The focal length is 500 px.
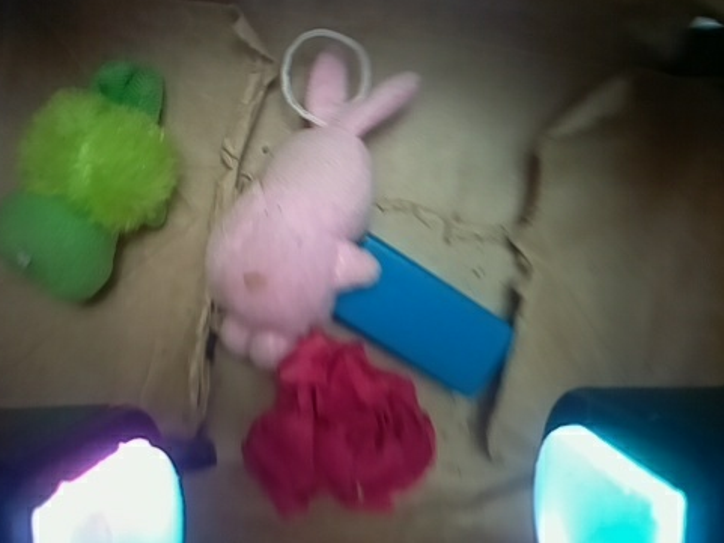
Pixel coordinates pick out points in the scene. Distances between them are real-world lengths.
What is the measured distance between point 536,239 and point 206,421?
0.426 feet

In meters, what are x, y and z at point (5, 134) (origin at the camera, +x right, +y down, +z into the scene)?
(-0.125, -0.048, 0.162)

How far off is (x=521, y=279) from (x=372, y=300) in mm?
55

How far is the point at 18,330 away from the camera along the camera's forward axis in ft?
0.546

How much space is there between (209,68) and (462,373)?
0.134m

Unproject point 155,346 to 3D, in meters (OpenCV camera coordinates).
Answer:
(-0.073, 0.027, 0.172)

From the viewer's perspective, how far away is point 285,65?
16.7 cm

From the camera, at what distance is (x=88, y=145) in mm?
140

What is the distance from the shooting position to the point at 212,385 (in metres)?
0.169

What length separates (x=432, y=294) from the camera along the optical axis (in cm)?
15.7

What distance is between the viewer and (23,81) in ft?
0.528

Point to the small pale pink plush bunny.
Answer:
[289, 226]

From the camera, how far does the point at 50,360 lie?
0.168m

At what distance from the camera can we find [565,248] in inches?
6.74
